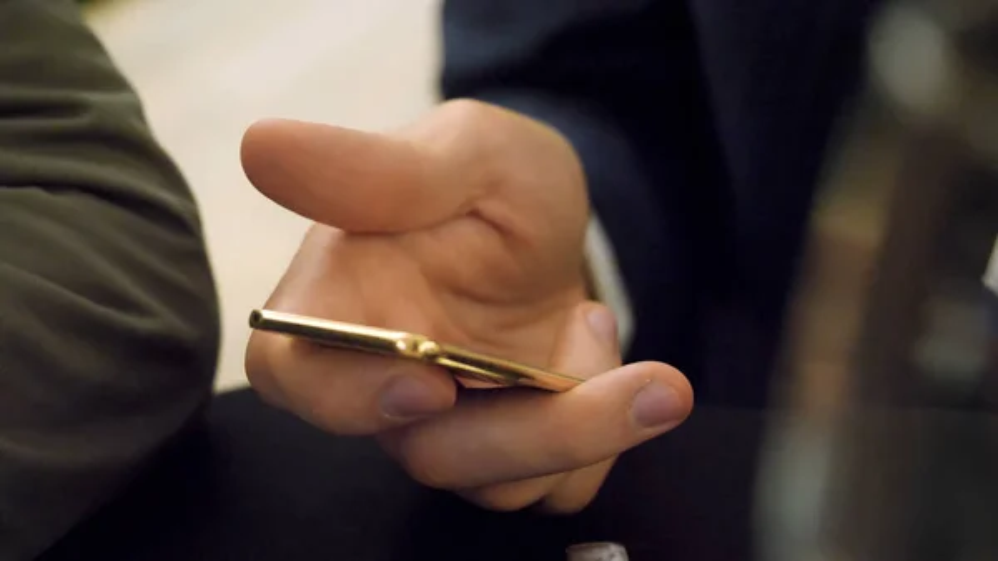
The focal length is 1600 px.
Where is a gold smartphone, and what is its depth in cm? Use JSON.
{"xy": [410, 350], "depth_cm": 35.8}
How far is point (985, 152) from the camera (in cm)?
38.2
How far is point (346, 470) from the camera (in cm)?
45.4
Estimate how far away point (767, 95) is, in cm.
52.3
